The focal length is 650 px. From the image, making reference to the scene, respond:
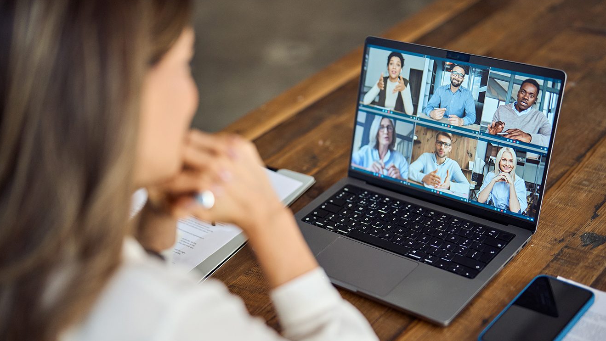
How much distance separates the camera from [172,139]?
660mm

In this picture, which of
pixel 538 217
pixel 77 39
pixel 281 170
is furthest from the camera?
pixel 281 170

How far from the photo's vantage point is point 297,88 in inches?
60.4

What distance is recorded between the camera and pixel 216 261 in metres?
1.02

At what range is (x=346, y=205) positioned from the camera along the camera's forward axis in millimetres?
1100

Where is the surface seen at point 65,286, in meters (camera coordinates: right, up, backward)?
(-0.21, -0.10, -0.58)

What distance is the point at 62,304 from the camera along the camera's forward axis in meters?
0.57

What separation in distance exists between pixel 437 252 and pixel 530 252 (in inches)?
5.7

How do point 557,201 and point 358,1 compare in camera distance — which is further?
point 358,1

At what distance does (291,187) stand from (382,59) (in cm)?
28

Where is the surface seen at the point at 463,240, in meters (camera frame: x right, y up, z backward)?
(0.24, -0.11, -0.99)

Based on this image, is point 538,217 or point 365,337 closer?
point 365,337

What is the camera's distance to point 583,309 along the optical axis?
2.77ft

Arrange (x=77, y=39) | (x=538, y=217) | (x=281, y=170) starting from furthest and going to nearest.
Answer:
(x=281, y=170)
(x=538, y=217)
(x=77, y=39)

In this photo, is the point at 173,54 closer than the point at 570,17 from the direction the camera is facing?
Yes

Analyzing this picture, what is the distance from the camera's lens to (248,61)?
3815 millimetres

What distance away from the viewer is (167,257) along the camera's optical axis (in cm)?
92

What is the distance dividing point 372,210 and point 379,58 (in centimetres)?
25

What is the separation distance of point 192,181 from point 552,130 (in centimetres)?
53

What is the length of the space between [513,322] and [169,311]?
0.47m

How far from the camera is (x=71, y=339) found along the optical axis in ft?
1.96

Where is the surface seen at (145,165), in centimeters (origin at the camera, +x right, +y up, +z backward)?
(-16, 0, -65)

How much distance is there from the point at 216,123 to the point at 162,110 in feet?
8.74
